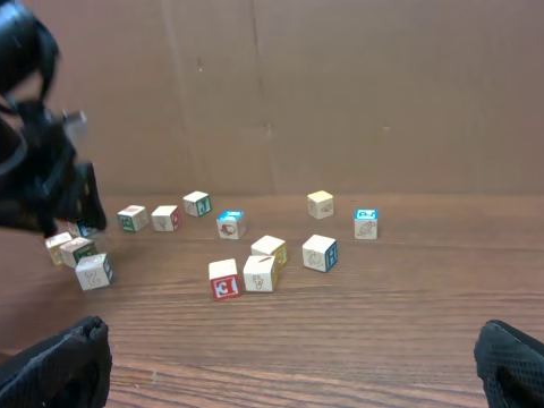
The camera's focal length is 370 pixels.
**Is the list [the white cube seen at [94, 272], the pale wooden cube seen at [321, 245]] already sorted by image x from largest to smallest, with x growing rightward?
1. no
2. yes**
1.

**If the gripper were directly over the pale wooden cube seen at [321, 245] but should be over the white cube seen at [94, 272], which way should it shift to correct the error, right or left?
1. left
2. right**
1.

